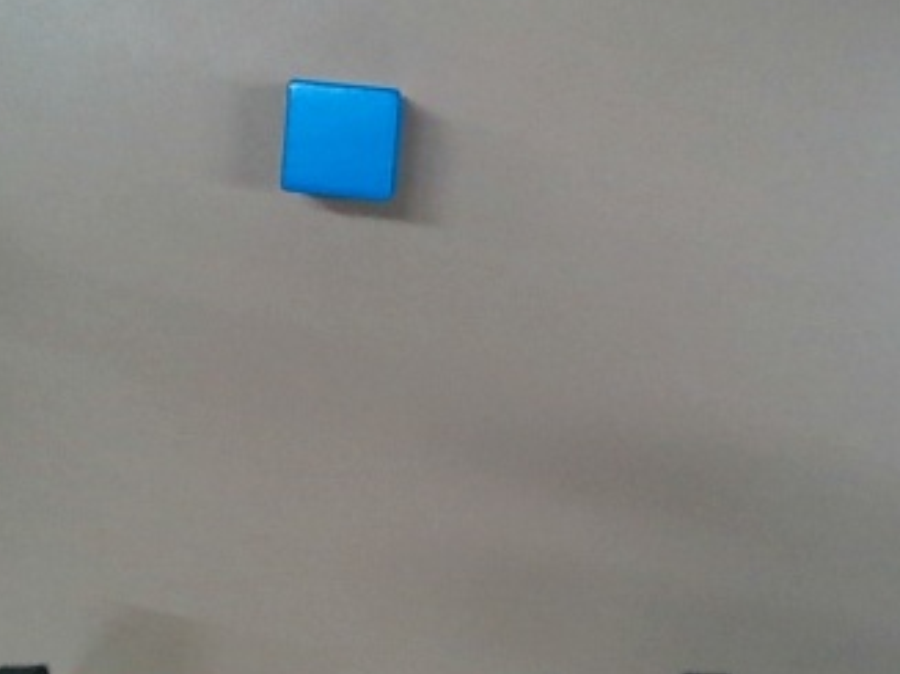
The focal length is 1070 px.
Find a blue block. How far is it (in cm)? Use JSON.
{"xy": [339, 144], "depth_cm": 47.3}
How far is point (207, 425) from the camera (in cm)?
54.3
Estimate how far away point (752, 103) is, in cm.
51.8
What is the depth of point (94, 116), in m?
0.518
